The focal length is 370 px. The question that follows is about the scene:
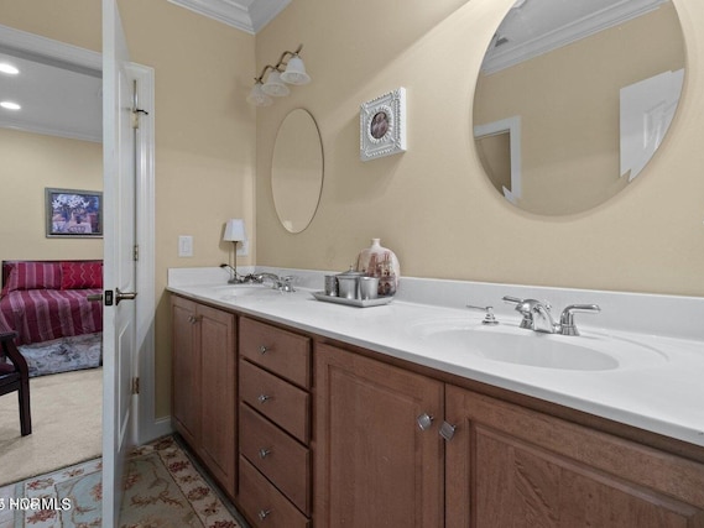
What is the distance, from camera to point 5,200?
14.7ft

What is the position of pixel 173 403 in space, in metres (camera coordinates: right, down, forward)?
(-1.02, 0.80, 2.12)

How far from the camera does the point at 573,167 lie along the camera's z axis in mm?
1054

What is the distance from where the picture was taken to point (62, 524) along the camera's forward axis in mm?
1451

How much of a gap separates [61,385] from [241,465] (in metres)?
2.57

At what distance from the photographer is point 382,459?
0.82 m

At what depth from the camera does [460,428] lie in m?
0.66

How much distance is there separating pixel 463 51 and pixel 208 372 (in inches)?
64.7

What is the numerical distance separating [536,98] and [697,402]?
0.96 meters

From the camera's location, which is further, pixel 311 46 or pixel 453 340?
pixel 311 46

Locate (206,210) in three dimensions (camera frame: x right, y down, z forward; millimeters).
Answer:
(-913, -332, 2318)

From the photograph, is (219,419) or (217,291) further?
(217,291)

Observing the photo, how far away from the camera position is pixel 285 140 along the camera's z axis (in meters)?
2.25

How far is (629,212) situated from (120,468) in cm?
195

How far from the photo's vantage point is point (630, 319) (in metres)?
0.92

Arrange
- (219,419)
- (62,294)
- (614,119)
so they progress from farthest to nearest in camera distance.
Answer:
(62,294)
(219,419)
(614,119)

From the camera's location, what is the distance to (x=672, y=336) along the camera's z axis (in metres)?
0.86

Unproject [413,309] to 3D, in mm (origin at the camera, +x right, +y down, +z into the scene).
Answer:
(219, 163, 1311)

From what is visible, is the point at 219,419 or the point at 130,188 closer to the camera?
the point at 219,419

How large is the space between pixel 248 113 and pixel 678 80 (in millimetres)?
2262

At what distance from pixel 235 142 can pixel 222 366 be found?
155 cm

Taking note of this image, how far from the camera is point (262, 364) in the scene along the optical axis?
1.25 metres

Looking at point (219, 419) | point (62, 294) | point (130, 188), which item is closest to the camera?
point (219, 419)
